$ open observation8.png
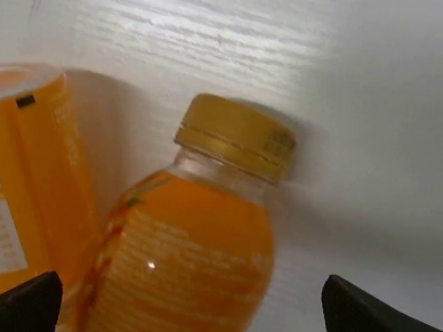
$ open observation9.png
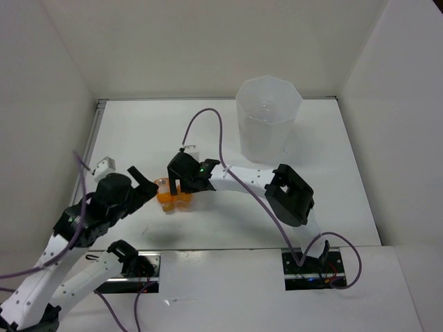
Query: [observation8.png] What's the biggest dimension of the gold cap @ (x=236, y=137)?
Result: approximately 39 millimetres
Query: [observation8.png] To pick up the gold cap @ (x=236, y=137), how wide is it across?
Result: approximately 18 millimetres
